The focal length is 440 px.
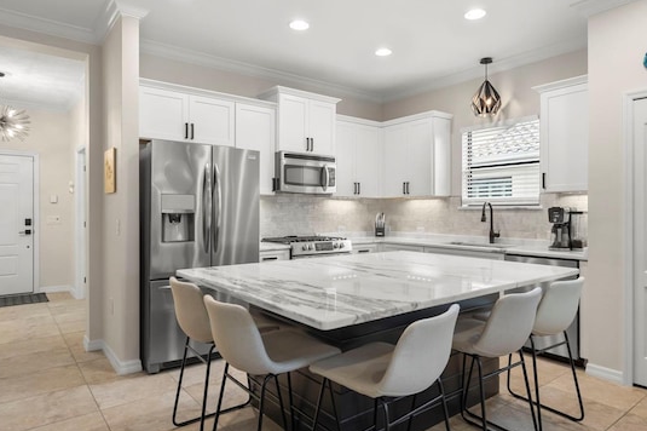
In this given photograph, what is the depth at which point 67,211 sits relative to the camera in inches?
270

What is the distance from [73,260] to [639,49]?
736 centimetres

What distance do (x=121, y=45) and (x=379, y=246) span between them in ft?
11.4

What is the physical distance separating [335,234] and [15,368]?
11.5ft

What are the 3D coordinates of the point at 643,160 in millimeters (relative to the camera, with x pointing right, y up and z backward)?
(2254, 387, -2993)

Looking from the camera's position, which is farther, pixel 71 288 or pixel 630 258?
pixel 71 288

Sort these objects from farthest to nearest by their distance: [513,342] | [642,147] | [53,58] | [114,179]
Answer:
[53,58] > [114,179] > [642,147] > [513,342]

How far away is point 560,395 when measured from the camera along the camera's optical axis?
2951 millimetres

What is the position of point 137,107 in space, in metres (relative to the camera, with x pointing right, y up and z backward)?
(-1.48, 0.86, -3.51)

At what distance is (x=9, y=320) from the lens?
515cm

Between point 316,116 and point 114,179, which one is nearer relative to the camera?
point 114,179

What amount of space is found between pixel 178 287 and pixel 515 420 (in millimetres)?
2104

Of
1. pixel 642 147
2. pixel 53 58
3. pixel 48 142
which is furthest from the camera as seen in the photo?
pixel 48 142

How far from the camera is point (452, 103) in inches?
203

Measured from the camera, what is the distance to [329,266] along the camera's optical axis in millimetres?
2711

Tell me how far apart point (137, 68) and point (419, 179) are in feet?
10.7

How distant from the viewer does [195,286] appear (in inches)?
86.9

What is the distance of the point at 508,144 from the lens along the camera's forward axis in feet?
15.3

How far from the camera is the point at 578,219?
13.0 feet

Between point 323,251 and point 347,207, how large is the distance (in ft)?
4.36

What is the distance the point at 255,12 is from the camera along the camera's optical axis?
3486 mm

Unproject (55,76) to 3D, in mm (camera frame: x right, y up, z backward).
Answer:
(-3182, 1645, -5258)

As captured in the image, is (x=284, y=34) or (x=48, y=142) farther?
(x=48, y=142)
